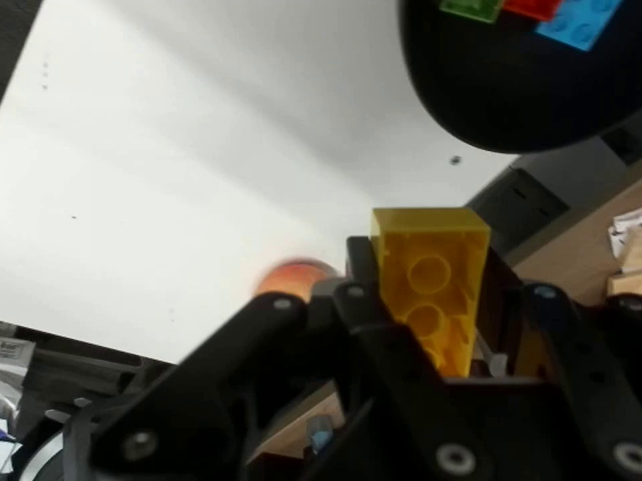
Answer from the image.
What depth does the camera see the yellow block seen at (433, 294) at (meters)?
Somewhere near 0.142 m.

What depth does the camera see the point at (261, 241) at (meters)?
Somewhere near 0.357 m.

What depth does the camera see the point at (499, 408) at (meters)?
Somewhere near 0.088 m.

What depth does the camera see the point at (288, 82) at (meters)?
Somewhere near 0.281 m.

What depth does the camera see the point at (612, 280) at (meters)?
Somewhere near 0.533 m.

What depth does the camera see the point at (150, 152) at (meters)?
Somewhere near 0.298 m.

